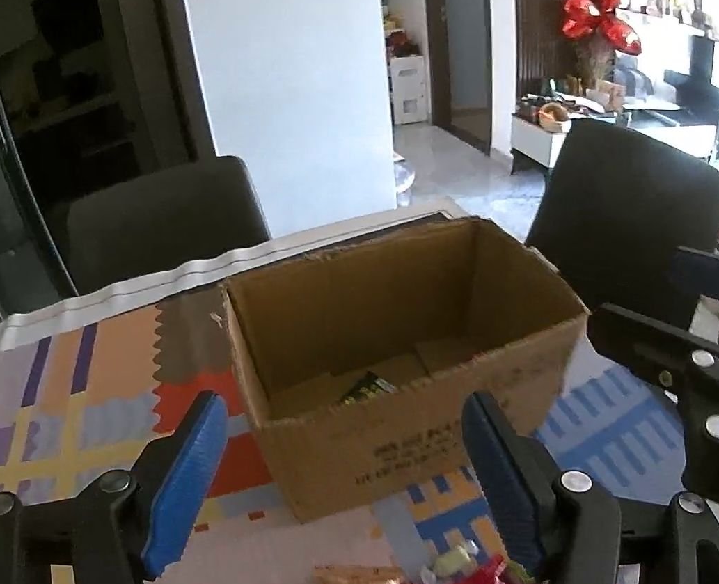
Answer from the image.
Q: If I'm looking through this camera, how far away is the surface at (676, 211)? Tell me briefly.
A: 0.578 meters, roughly.
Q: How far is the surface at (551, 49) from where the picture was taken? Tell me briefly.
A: It's 2.096 meters away.
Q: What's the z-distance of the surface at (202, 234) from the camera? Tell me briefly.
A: About 0.715 meters.
